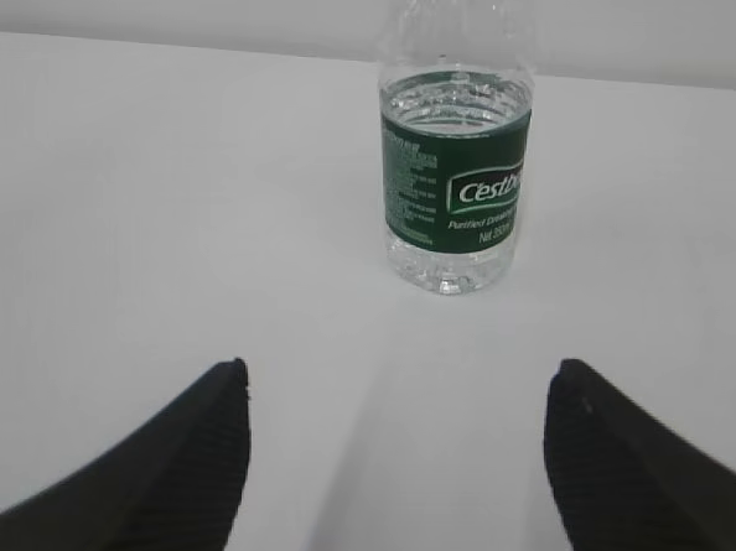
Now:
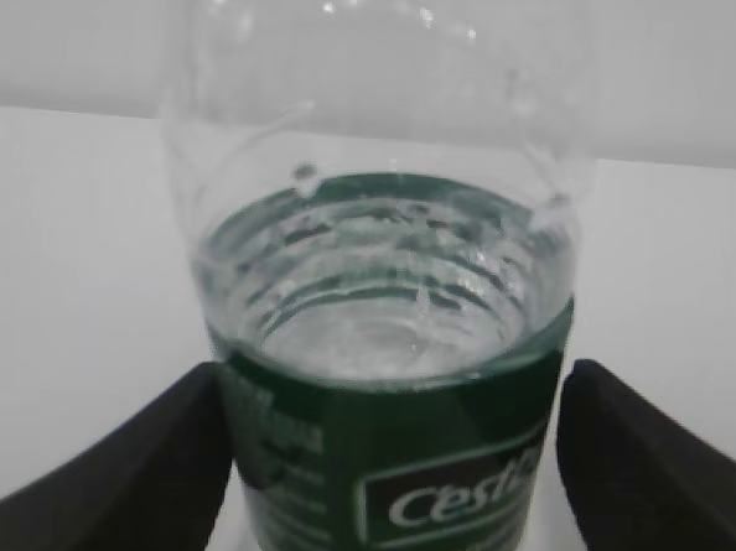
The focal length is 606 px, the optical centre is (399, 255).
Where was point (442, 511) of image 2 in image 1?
[479, 196]
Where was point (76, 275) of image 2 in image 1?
[252, 149]
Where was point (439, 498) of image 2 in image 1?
[478, 189]
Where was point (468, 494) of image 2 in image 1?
[489, 189]
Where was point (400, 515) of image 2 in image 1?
[463, 196]
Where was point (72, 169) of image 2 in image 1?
[222, 87]
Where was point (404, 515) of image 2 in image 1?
[465, 196]
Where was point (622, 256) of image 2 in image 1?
[588, 133]
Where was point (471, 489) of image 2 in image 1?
[490, 186]
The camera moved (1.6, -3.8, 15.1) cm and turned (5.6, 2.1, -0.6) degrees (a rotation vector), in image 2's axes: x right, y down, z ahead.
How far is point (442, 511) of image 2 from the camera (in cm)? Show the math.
In image 1: (479, 196)
Lens distortion: small
Corrected for the turn = (479, 196) rotated by (-5.6, -2.1, 0.6) degrees = (456, 256)
Shift in y = 256 − 511 = -255 px
Pixels from centre = 256 − 255 = 1 px
Depth = (focal length × move down − pixels from centre × move ahead) / shift = (606 × (-3.8) − 1 × 15.1) / (-255) = (-2302.8 − 15.1) / (-255) = -2317.9 / (-255) = 9.1 cm
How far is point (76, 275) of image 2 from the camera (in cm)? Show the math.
In image 1: (252, 149)
Lens distortion: small
Corrected for the turn = (252, 149) rotated by (-5.6, -2.1, 0.6) degrees = (231, 207)
Shift in x = 231 − 76 = 155 px
Pixels from centre = 231 − 399 = -168 px
Depth = (focal length × move right − pixels from centre × move ahead) / shift = (606 × 1.6 − (-168) × 15.1) / 155 = (969.6 − (-2536.8)) / 155 = 3506.4 / 155 = 22.6 cm
